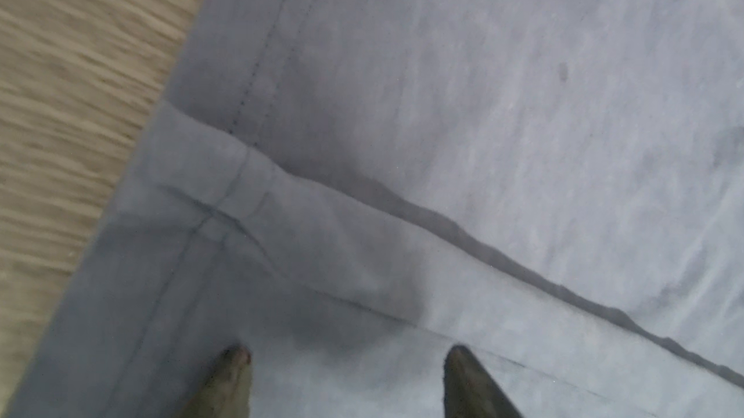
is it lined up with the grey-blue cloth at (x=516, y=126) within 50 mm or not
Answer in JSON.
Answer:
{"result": false}
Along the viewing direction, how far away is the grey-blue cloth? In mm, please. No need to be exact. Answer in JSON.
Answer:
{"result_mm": 122}
